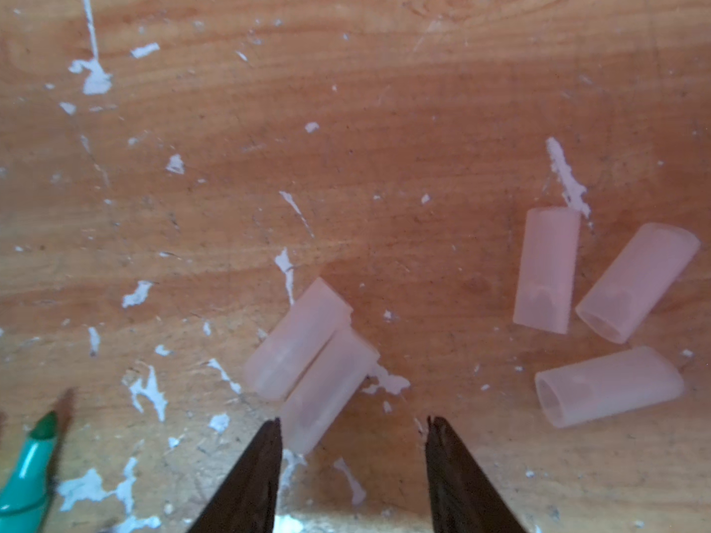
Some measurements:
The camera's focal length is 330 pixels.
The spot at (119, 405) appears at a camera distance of 11.7 cm.
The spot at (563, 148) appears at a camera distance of 11.6 cm.
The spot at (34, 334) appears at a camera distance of 11.8 cm.
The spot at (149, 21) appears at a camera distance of 12.2 cm.
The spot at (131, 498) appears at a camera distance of 11.6 cm.
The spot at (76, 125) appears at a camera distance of 12.1 cm.
